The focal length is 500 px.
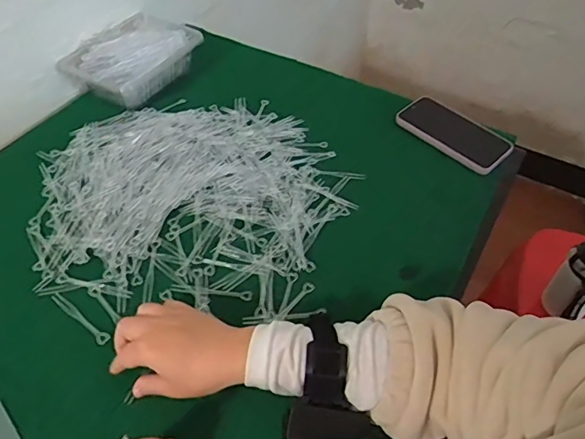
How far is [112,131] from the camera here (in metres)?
0.71

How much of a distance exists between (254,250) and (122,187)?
7.47 inches

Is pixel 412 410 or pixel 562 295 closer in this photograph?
pixel 412 410

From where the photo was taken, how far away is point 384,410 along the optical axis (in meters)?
0.42

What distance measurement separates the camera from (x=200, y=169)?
2.125 ft

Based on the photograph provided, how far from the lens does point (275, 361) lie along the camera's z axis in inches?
16.72

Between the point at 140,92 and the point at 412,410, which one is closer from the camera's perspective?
the point at 412,410

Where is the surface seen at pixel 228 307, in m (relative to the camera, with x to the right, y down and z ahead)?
(-0.066, 0.092, 0.533)

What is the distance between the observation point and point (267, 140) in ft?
2.26

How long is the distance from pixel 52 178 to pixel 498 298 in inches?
32.99

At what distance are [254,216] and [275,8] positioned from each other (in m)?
0.83

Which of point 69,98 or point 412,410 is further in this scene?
point 69,98

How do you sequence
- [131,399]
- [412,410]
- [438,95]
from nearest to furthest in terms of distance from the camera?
[412,410]
[131,399]
[438,95]

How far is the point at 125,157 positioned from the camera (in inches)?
26.24

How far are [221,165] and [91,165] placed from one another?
0.17 m

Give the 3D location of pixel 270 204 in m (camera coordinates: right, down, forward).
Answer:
(-0.026, -0.019, 0.615)

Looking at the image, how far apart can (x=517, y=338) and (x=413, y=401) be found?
0.10m

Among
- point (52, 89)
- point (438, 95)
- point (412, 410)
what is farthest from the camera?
point (438, 95)

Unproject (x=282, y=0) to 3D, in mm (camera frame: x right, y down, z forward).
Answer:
(-23, -534, 1234)

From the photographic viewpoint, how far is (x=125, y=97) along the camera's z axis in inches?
27.70

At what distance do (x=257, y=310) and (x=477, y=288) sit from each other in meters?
1.02

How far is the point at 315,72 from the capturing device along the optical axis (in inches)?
31.52

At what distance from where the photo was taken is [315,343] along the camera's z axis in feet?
1.43
